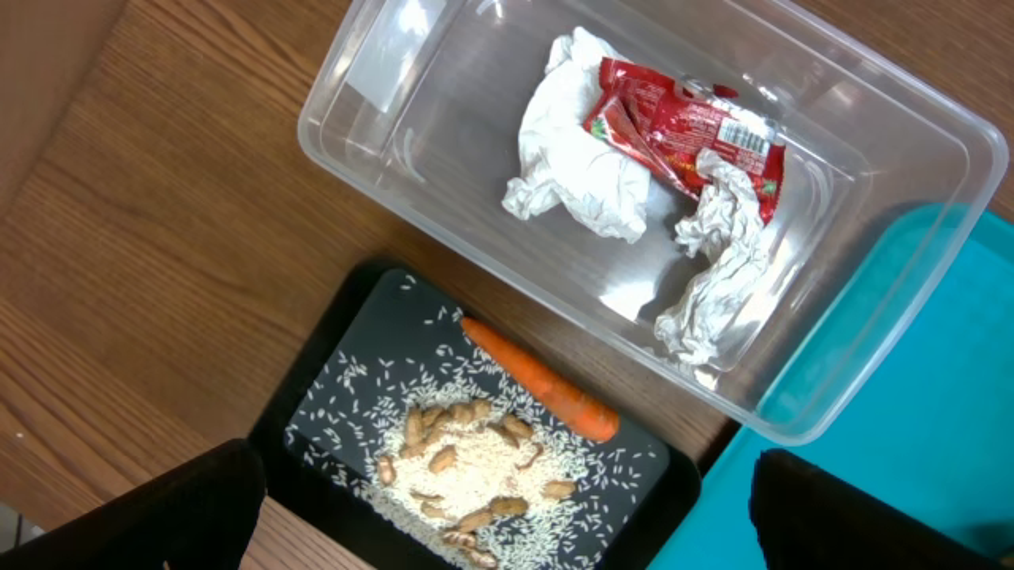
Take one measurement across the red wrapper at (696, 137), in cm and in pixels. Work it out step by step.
True size: about 12.3 cm
Edge pixels: (597, 104), (783, 167)
Size in pixels = sqrt((783 - 597)^2 + (167 - 104)^2) = 196 px
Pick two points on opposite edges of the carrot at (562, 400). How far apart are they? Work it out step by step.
True size: about 11.9 cm
Edge pixels: (468, 337), (614, 435)
Size in pixels = sqrt((614 - 468)^2 + (435 - 337)^2) = 176 px
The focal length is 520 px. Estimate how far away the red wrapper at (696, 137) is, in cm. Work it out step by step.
Depth = focal length * true size / size in pixels = 520 * 12.3 / 196 = 32.6 cm
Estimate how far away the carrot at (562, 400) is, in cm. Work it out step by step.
Depth = focal length * true size / size in pixels = 520 * 11.9 / 176 = 35.2 cm
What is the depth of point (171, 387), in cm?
39.0
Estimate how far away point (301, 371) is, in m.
0.379
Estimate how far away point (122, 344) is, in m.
0.391
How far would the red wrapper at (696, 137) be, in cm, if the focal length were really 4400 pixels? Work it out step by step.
Depth = focal length * true size / size in pixels = 4400 * 12.3 / 196 = 276.1 cm
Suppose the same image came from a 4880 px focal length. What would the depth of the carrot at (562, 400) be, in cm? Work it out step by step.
Depth = focal length * true size / size in pixels = 4880 * 11.9 / 176 = 330.0 cm
